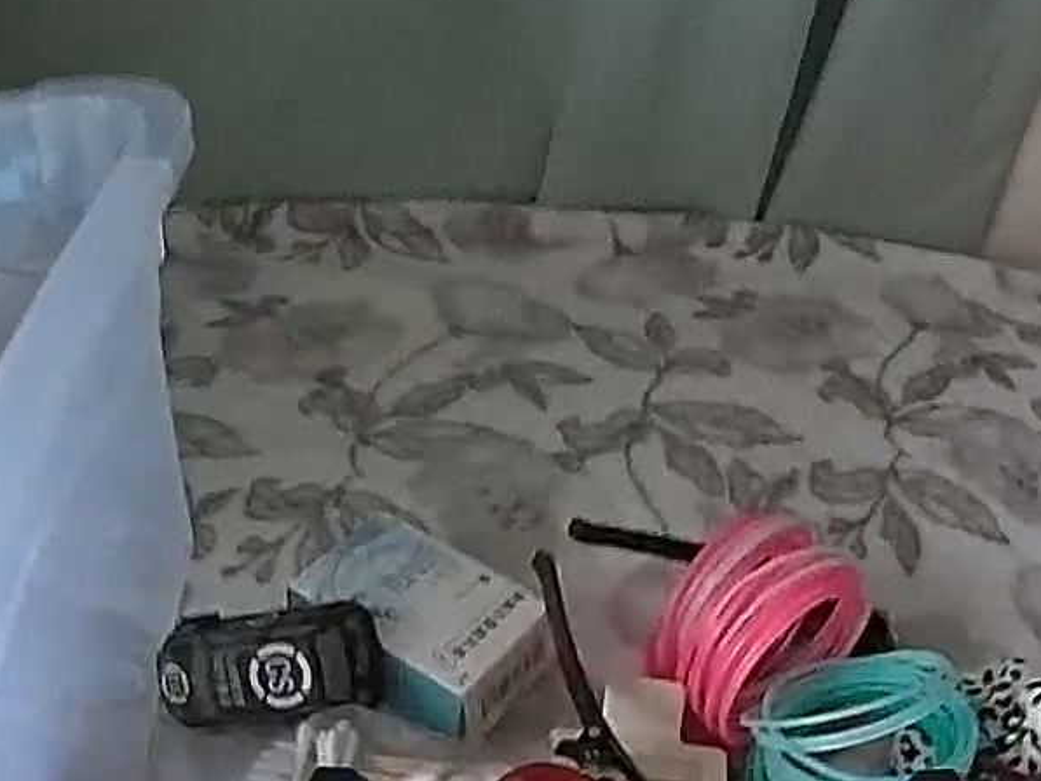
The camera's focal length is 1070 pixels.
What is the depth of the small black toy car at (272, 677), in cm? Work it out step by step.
True size ≈ 3.2 cm
Edge pixels: (264, 611), (278, 724)
Size in pixels = √((278 − 264)² + (724 − 611)²) = 114 px
Distance from the camera = focal length × true size / size in pixels = 1070 × 3.2 / 114 = 30.0 cm
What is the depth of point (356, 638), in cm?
29.7
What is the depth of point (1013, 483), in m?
0.425
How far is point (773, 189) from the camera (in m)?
0.518
